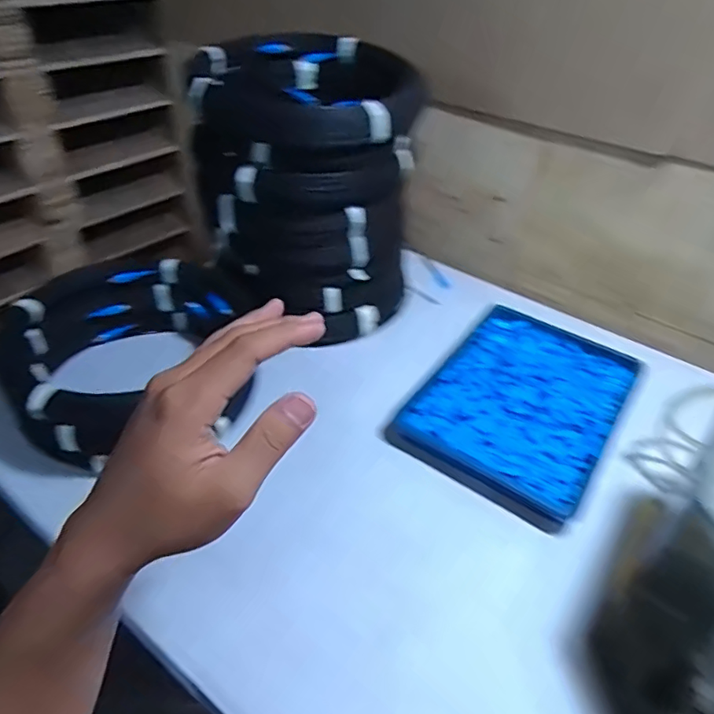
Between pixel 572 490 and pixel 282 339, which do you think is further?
pixel 572 490

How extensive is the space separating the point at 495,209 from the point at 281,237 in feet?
1.488

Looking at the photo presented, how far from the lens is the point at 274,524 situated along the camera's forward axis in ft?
1.781

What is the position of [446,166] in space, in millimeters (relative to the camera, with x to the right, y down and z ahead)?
(156, -334, 953)

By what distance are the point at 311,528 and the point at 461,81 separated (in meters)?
0.739

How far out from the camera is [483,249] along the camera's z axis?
1043 mm

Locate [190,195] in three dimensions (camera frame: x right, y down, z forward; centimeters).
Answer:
(-50.1, -48.7, 163.9)

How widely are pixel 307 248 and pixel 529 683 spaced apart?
57.4cm

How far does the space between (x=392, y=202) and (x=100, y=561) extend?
23.99 inches

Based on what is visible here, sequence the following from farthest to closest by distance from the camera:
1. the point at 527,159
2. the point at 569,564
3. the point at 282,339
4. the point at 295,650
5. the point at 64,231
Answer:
the point at 64,231 > the point at 527,159 > the point at 569,564 > the point at 295,650 > the point at 282,339

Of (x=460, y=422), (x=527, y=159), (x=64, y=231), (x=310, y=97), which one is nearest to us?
(x=460, y=422)

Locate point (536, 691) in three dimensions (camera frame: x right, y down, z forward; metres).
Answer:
(0.159, 0.295, 0.480)

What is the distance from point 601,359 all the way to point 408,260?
13.04 inches

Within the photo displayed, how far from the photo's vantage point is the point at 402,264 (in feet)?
2.923

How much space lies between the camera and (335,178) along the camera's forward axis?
68.8 centimetres

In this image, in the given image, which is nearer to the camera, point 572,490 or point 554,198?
point 572,490

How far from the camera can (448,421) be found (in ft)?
2.266

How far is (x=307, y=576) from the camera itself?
0.533 metres

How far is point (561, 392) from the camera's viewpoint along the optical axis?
0.732 metres

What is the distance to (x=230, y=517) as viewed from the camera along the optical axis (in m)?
0.273

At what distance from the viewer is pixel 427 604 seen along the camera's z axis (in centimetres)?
53.9

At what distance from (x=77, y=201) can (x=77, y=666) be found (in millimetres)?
1319

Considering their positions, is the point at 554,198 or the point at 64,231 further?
the point at 64,231
